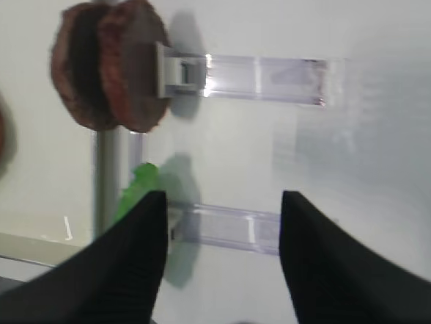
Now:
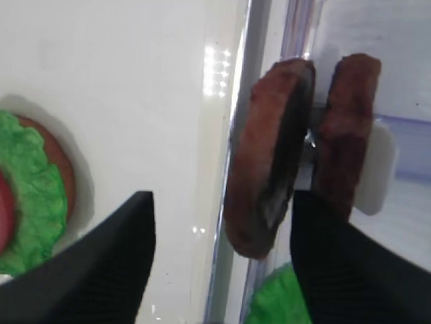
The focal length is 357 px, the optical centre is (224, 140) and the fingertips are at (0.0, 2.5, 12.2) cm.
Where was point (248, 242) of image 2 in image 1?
[69, 101]
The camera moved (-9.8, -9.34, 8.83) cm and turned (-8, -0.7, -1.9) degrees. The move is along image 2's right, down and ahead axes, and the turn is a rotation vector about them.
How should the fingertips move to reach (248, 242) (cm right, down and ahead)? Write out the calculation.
Same point in image 1: (69, 101)
Lens distortion: small
Corrected for the turn = (69, 101) rotated by (8, 0.7, 1.9) degrees = (72, 45)
Parallax in y = 45 - 242 = -197 px
Pixels from centre = 45 - 140 = -95 px
Depth = (focal length × move down - pixels from centre × move ahead) / parallax = (357 × (-9.34) - (-95) × 8.83) / (-197) = (-3334.38 - (-838.85)) / (-197) = -2495.53 / (-197) = 12.7 cm
Right of the camera = (x - centre x) × depth / focal length = (248 - 224) × 12.7 / 357 = 0.9 cm
Down from the camera = (y - centre y) × depth / focal length = (242 - 140) × 12.7 / 357 = 3.6 cm
From the fingertips = (right, down, depth) - fingertips = (0.9, 3.6, 12.7) - (0.0, 2.5, 12.2) = (0.9, 1.1, 0.5) cm
Between the fingers? maybe
